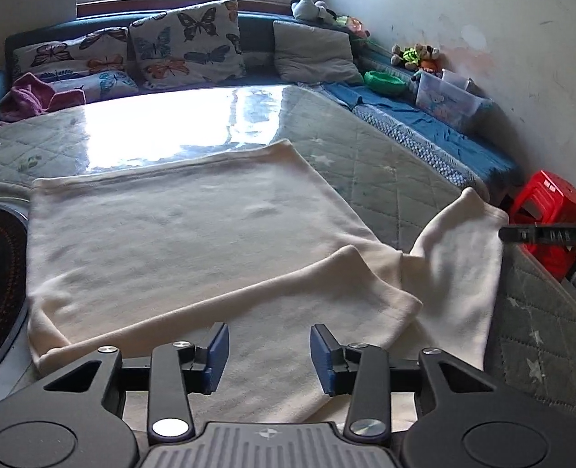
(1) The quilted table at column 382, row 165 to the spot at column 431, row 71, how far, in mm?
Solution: 1895 millimetres
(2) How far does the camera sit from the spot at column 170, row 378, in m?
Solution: 0.083 metres
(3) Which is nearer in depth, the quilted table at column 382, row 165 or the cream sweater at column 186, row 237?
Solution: the cream sweater
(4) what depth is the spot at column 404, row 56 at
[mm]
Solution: 2018 millimetres
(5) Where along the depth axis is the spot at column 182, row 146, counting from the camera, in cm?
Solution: 38.3 centimetres
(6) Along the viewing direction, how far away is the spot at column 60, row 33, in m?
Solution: 1.218 metres
